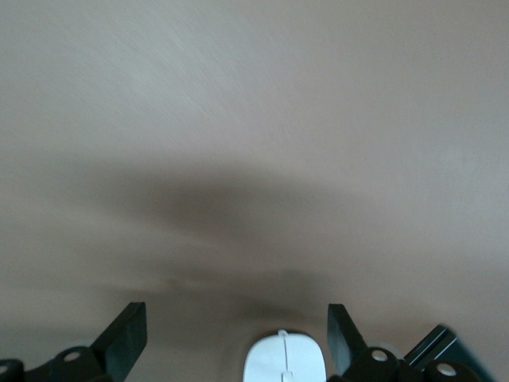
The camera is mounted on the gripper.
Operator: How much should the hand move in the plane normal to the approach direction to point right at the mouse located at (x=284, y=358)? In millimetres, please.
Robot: right by 29 mm; down by 56 mm
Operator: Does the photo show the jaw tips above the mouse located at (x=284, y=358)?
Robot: yes
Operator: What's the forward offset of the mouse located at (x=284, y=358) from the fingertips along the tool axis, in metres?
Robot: about 0.044 m
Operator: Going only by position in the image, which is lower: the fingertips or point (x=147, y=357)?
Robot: point (x=147, y=357)
